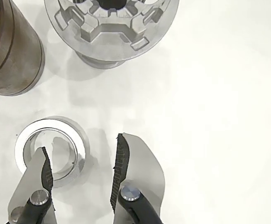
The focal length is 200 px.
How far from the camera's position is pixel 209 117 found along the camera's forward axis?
0.530 feet

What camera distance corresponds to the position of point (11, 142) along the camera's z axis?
0.436 feet

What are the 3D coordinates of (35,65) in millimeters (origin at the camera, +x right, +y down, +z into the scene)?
(-61, -28, 118)

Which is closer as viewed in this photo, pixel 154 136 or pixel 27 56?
pixel 27 56

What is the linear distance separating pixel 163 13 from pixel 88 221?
147mm

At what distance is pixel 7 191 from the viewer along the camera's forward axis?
0.132 meters

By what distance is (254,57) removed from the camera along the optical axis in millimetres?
168

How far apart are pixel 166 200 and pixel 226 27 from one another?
5.45 inches

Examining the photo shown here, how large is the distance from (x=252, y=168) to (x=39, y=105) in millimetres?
176

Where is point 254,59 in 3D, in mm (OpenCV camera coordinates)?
(89, -39, 168)

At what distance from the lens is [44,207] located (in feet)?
0.220

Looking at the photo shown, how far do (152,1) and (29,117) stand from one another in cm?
11.9

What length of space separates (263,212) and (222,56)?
137 mm

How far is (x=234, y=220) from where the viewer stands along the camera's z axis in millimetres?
169

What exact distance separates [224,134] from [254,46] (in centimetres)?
6.9

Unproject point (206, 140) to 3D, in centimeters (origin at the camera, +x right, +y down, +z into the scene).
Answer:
(5.4, 2.3, 16.2)

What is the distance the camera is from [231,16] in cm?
16.3

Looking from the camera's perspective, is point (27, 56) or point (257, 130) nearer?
point (27, 56)

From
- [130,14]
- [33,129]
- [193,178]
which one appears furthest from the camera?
[193,178]

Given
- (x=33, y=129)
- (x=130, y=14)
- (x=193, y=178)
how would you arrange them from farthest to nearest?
(x=193, y=178) → (x=33, y=129) → (x=130, y=14)

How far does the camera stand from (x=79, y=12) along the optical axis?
8.7 cm

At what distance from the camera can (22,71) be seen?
4.08 inches

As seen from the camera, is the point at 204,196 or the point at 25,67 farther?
the point at 204,196
